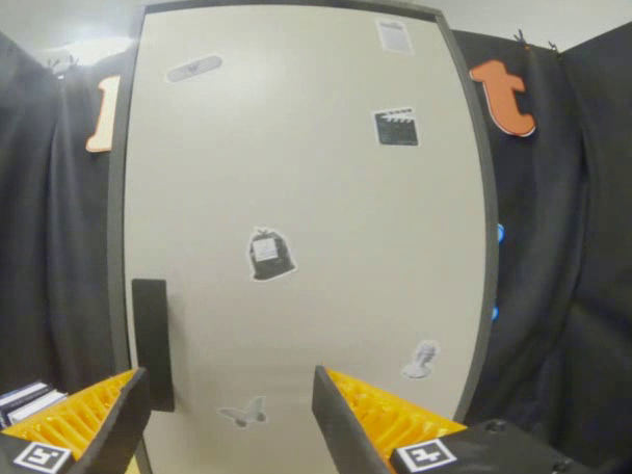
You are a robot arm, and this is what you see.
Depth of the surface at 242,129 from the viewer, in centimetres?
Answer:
approx. 27.5 centimetres
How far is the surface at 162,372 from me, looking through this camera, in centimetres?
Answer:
approx. 24.8 centimetres
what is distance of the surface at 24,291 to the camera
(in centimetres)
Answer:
approx. 58.1 centimetres
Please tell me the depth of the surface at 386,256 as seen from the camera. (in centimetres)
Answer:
approx. 29.2 centimetres
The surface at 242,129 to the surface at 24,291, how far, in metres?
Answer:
approx. 0.739 metres
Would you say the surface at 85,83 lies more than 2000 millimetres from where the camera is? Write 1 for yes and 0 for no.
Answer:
0
